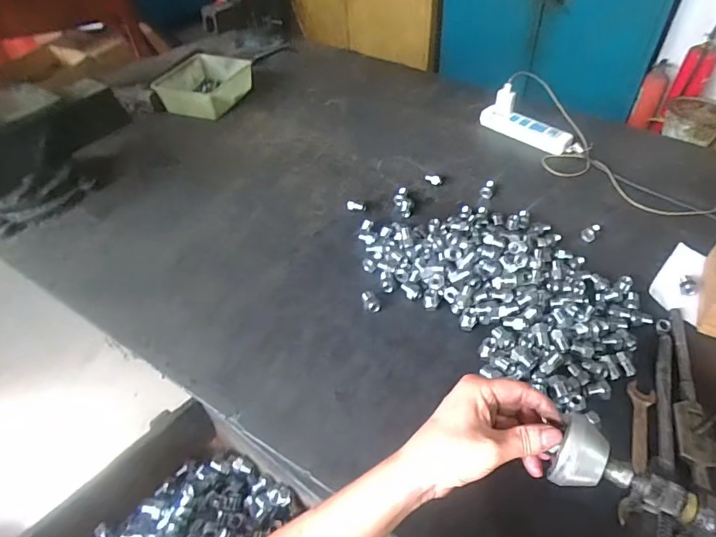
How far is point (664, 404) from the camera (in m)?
0.54
